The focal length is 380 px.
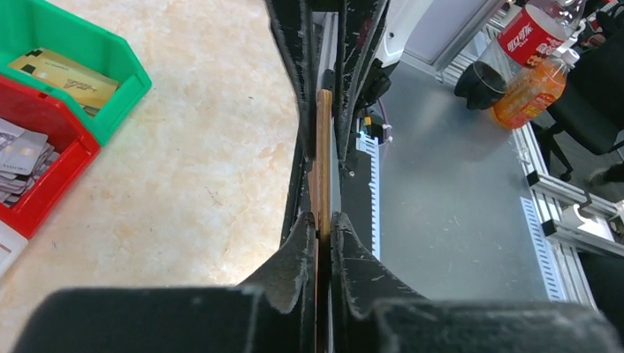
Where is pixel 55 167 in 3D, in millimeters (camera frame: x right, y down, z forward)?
(-251, -9, 378)

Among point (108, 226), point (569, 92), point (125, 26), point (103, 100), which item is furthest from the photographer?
point (569, 92)

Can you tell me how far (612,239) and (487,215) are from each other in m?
0.39

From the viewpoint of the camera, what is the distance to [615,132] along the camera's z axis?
225.9cm

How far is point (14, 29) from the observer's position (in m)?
0.46

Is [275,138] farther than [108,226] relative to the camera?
Yes

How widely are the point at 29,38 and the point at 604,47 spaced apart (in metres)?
2.93

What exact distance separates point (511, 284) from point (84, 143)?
0.64m

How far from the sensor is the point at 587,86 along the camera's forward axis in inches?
92.26

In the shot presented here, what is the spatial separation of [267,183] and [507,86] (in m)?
0.63

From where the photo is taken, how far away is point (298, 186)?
55.2 cm

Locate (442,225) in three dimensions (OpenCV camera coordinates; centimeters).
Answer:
(21.5, 8.1, 62.4)

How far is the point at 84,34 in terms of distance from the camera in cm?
45.6

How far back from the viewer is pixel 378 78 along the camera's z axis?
1.768 ft

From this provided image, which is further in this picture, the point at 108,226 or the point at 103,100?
the point at 103,100

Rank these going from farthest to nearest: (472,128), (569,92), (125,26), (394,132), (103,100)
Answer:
(569,92)
(472,128)
(394,132)
(125,26)
(103,100)

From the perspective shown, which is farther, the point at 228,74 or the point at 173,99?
the point at 228,74

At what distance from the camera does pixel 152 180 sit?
1.518ft

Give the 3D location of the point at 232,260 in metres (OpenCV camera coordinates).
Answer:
(-0.093, 0.098, 0.450)

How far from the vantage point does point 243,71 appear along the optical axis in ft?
2.07

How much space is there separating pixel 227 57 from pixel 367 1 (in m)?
0.54

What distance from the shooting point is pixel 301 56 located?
148 mm

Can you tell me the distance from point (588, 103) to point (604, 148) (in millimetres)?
417
